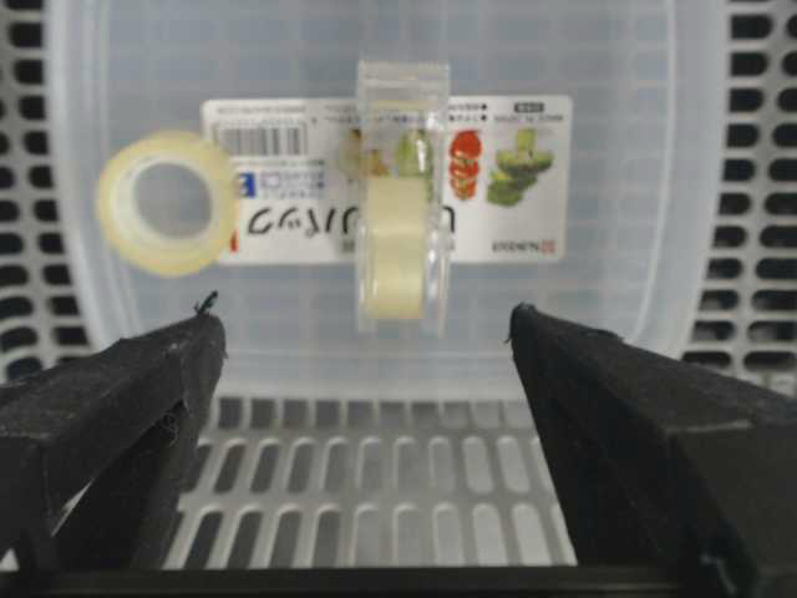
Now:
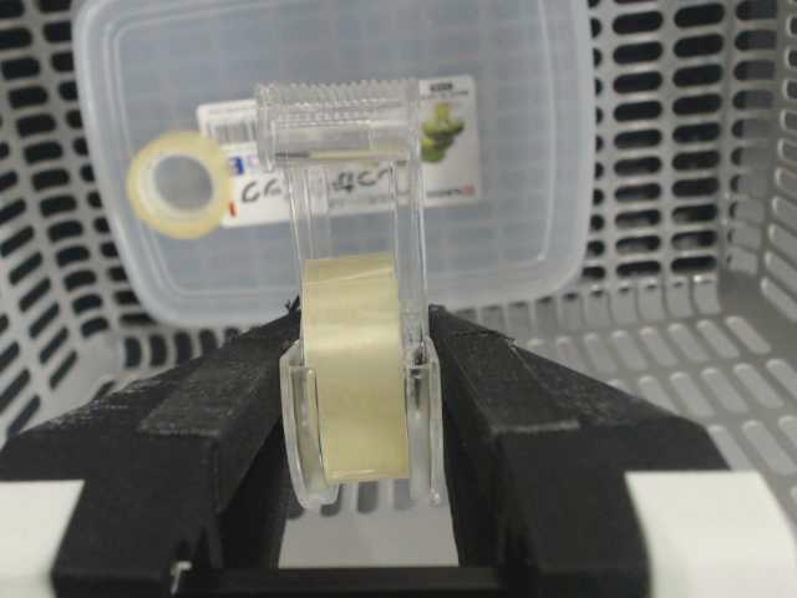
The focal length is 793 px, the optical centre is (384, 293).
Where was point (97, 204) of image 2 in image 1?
[50, 217]
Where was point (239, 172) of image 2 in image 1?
[249, 194]
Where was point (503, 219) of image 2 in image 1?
[587, 288]
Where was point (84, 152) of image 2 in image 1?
[40, 150]
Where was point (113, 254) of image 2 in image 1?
[63, 281]
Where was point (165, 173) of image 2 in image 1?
[149, 186]
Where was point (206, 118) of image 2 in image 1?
[213, 119]
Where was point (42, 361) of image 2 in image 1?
out of view
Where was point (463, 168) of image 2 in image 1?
[545, 217]
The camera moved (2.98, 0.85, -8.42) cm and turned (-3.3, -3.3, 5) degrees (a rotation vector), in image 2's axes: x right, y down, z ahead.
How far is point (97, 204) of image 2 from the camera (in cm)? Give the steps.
Same point in image 1: (50, 217)
Lens distortion: small
Corrected for the turn = (50, 217) rotated by (3.3, 3.3, -5) degrees = (94, 200)
Shift in y = 200 − 204 = -4 px, too small to triangulate
Depth ≈ 37.9 cm
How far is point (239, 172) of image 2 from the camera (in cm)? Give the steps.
Same point in image 1: (249, 194)
Lens distortion: small
Corrected for the turn = (249, 194) rotated by (3.3, 3.3, -5) degrees = (285, 159)
Shift in x = 285 − 239 = 46 px
Pixels from centre = 285 − 384 = -99 px
Depth = (focal length × move right − pixels from centre × move ahead) ÷ shift = (793 × 2.98 − (-99) × (-8.42)) ÷ 46 = (2363.14 − 833.58) ÷ 46 = 1529.56 ÷ 46 = 33.3 cm
